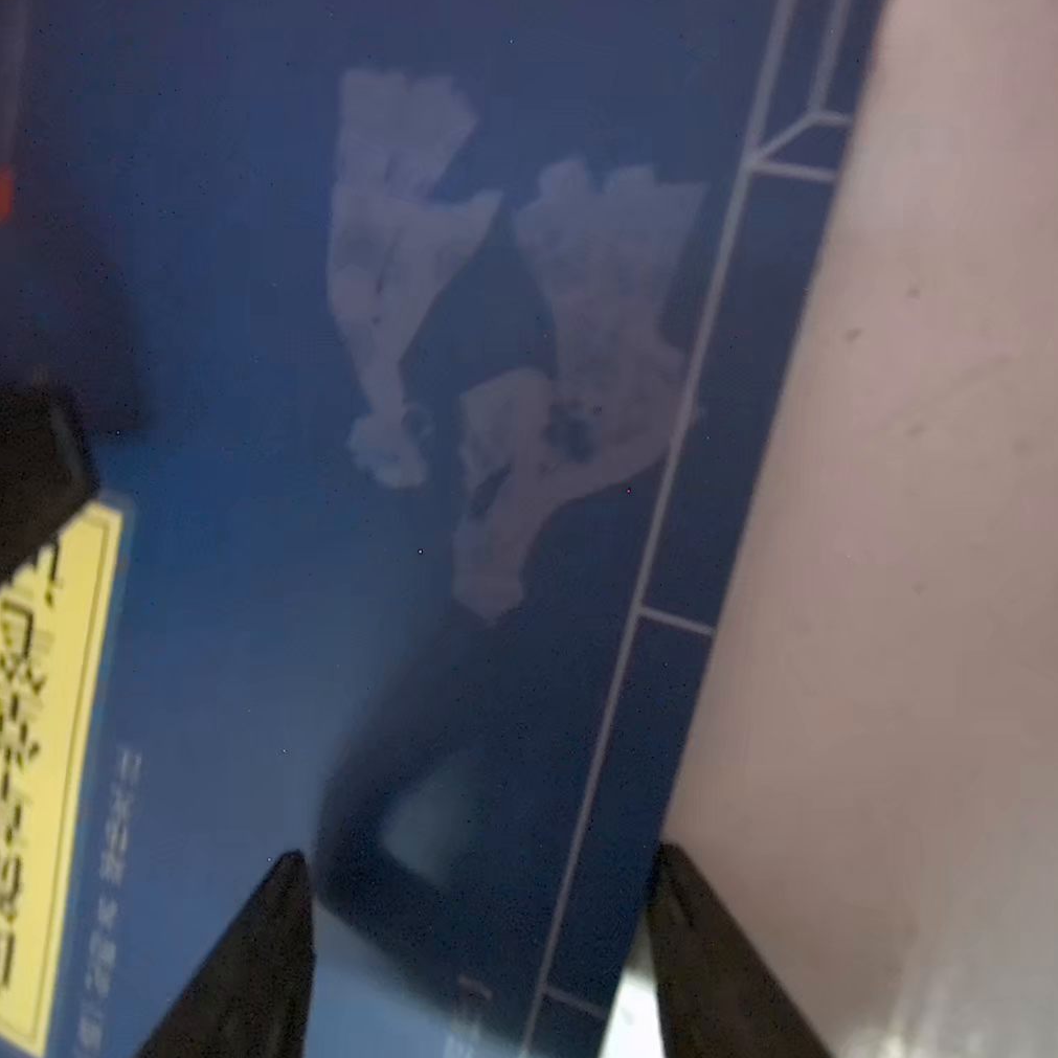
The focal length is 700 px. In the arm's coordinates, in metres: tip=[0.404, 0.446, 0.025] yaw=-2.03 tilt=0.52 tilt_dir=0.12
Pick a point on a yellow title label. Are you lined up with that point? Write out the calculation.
Yellow title label: pixel (25, 648)
Spot straight below the gripper: (504, 867)
Offset right in the image ≈ -0.088 m
Offset up in the image ≈ 0.022 m
Image right, in the arm's axes = (cos(yaw), sin(yaw)) = (cos(-2.03), sin(-2.03)) = (-0.443, -0.896)
Image up, in the arm's axes = (-sin(yaw), cos(yaw)) = (0.896, -0.443)
Move = offset right * image right + offset up * image up = -0.088 * (-0.443, -0.896) + 0.022 * (0.896, -0.443) = (0.059, 0.069) m
Target = tip + move = (0.404, 0.446) + (0.059, 0.069) = (0.463, 0.515) m
Distance to move = sqrt(0.059^2 + 0.069^2) = 0.091 m
Lined up (within 0.02 m)? 0.091 >= 0.02, so no
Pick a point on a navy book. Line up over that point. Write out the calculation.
Navy book: pixel (396, 242)
Spot straight below the gripper: (504, 867)
Offset right in the image ≈ -0.014 m
Offset up in the image ≈ 0.081 m
Image right, in the arm's axes = (cos(yaw), sin(yaw)) = (cos(-2.03), sin(-2.03)) = (-0.443, -0.896)
Image up, in the arm's axes = (-sin(yaw), cos(yaw)) = (0.896, -0.443)
Move = offset right * image right + offset up * image up = -0.014 * (-0.443, -0.896) + 0.081 * (0.896, -0.443) = (0.079, -0.023) m
Target = tip + move = (0.404, 0.446) + (0.079, -0.023) = (0.483, 0.423) m
Distance to move = sqrt(0.079^2 + (-0.023)^2) = 0.082 m
Lined up to begin with (within 0.02 m)? 0.082 >= 0.02, so no
